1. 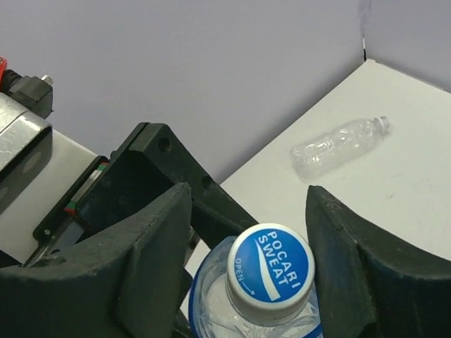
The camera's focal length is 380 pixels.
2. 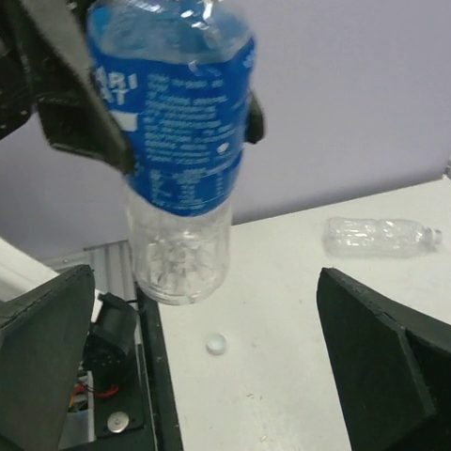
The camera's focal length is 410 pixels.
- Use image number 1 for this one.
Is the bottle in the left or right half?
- Right.
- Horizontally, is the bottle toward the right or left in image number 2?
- Right.
